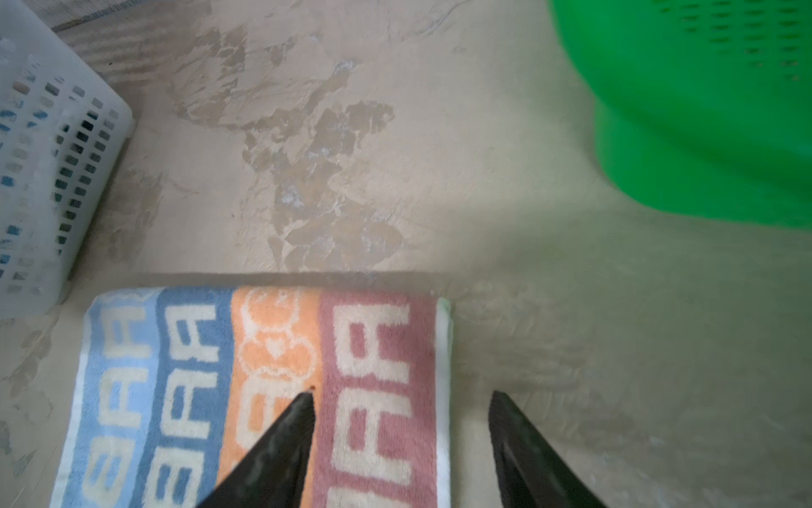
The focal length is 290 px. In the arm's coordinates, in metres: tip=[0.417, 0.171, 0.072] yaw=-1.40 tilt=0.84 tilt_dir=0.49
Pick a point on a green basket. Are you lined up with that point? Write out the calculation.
Green basket: at (698, 71)
Going straight down, the gripper lands at: (428, 394)
Gap right in the image ≈ 0.072 m
Gap up in the image ≈ 0.063 m
Image right, in the arm's axes = (cos(yaw), sin(yaw)) = (cos(-1.40), sin(-1.40)) = (0.170, -0.985)
Image up, in the arm's axes = (-sin(yaw), cos(yaw)) = (0.985, 0.170)
Move = gap right × image right + gap up × image up = 0.072 × (0.170, -0.985) + 0.063 × (0.985, 0.170) = (0.074, -0.060) m
Target = tip + move = (0.417, 0.171) + (0.074, -0.060) = (0.491, 0.111) m
Distance to move = √(0.074² + (-0.060)²) = 0.095 m
Lined up (within 0.02 m)? 0.095 ≥ 0.02, so no
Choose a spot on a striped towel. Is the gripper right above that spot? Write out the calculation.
Striped towel: at (198, 360)
Going straight down, the gripper lands at: (428, 394)
Gap right in the image ≈ -0.152 m
Gap up in the image ≈ 0.013 m
Image right, in the arm's axes = (cos(yaw), sin(yaw)) = (cos(-1.40), sin(-1.40)) = (0.170, -0.985)
Image up, in the arm's axes = (-sin(yaw), cos(yaw)) = (0.985, 0.170)
Move = gap right × image right + gap up × image up = -0.152 × (0.170, -0.985) + 0.013 × (0.985, 0.170) = (-0.013, 0.152) m
Target = tip + move = (0.417, 0.171) + (-0.013, 0.152) = (0.404, 0.323) m
Distance to move = √((-0.013)² + 0.152²) = 0.153 m
Lined up (within 0.02 m)? 0.153 ≥ 0.02, so no
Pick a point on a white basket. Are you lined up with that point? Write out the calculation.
White basket: at (66, 120)
Going straight down, the gripper lands at: (428, 394)
Gap right in the image ≈ -0.293 m
Gap up in the image ≈ 0.190 m
Image right, in the arm's axes = (cos(yaw), sin(yaw)) = (cos(-1.40), sin(-1.40)) = (0.170, -0.985)
Image up, in the arm's axes = (-sin(yaw), cos(yaw)) = (0.985, 0.170)
Move = gap right × image right + gap up × image up = -0.293 × (0.170, -0.985) + 0.190 × (0.985, 0.170) = (0.137, 0.321) m
Target = tip + move = (0.417, 0.171) + (0.137, 0.321) = (0.554, 0.492) m
Distance to move = √(0.137² + 0.321²) = 0.349 m
Lined up (within 0.02 m)? 0.349 ≥ 0.02, so no
